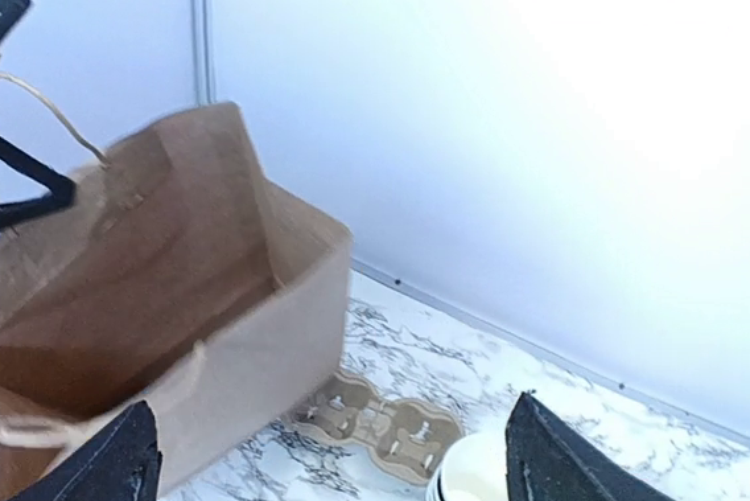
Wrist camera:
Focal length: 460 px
measured fingertip distance to the paper bag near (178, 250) (centimetres) ... 25
